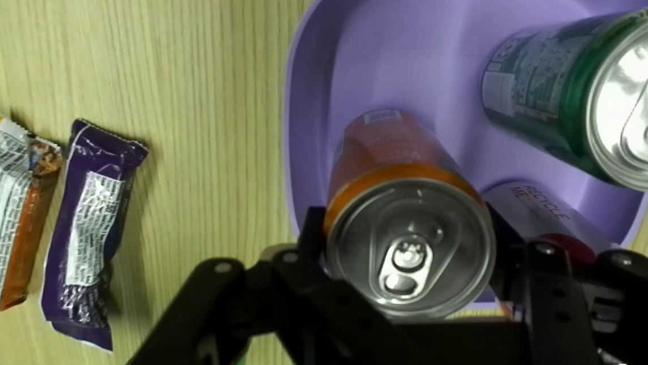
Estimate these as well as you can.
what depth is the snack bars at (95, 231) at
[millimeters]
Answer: 246 mm, roughly.
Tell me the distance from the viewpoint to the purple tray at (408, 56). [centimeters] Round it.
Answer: 22 cm.
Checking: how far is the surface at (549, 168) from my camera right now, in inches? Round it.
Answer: 9 in from the camera.
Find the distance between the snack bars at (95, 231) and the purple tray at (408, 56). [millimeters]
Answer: Somewhere around 206 mm.
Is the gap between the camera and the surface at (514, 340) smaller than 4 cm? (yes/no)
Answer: No
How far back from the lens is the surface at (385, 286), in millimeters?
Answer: The depth is 144 mm.
